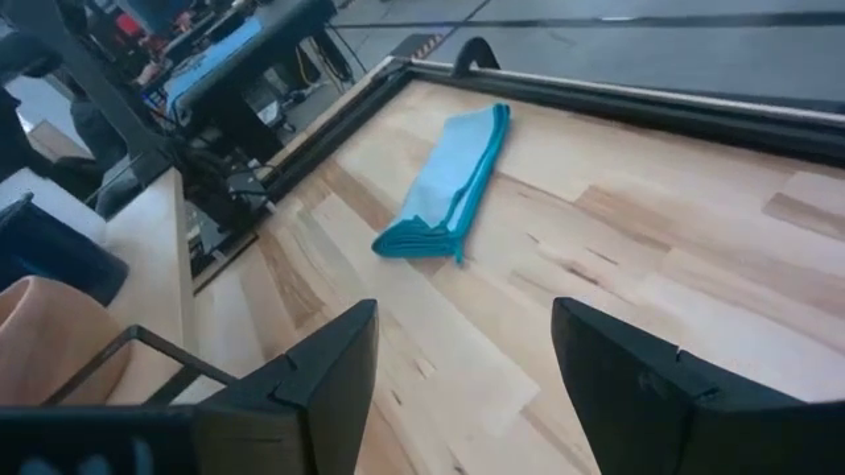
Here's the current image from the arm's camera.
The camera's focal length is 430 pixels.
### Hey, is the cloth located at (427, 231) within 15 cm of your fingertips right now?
Nope

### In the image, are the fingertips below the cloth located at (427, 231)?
Yep

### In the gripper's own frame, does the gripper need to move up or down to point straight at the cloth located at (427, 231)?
Down

